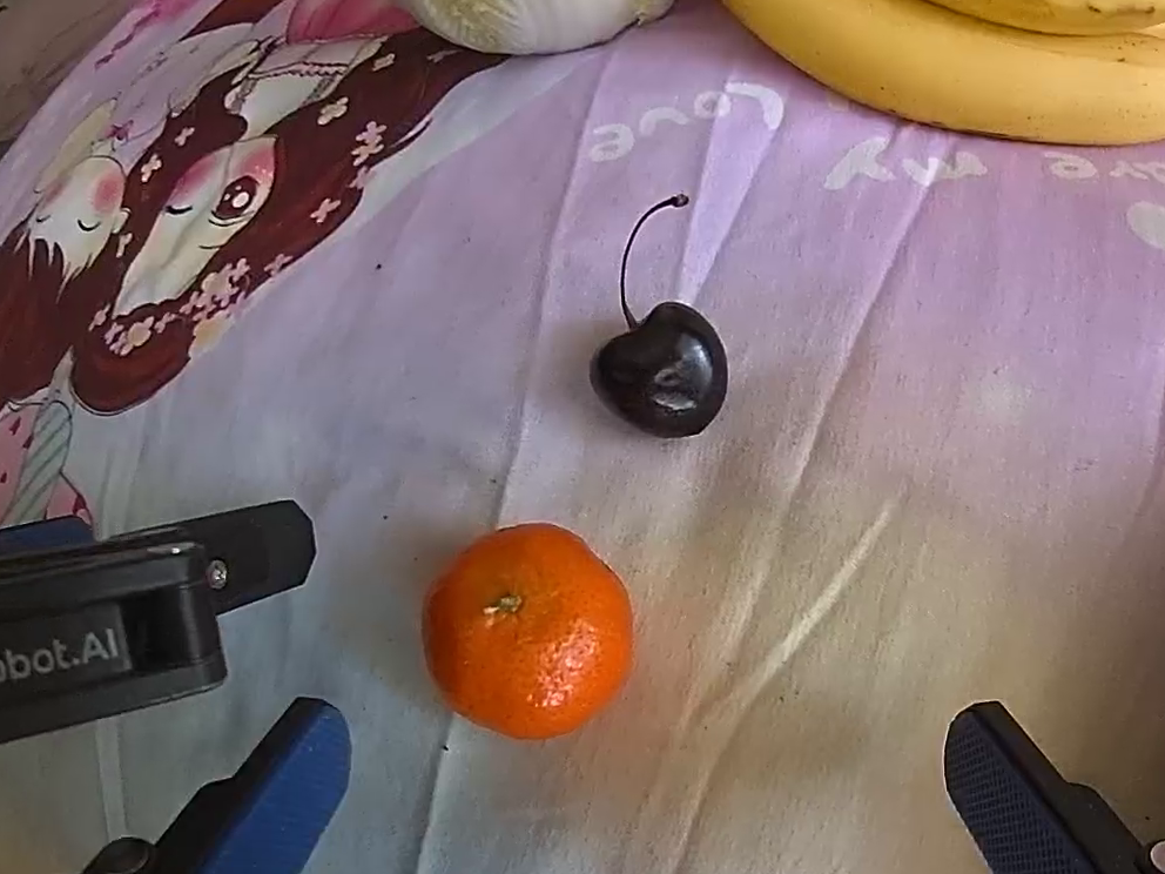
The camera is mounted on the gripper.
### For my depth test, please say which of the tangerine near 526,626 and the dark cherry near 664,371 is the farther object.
dark cherry

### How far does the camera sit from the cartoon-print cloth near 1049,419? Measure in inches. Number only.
5

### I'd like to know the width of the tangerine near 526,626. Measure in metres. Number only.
0.04

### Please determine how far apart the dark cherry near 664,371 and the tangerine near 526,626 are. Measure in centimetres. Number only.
6

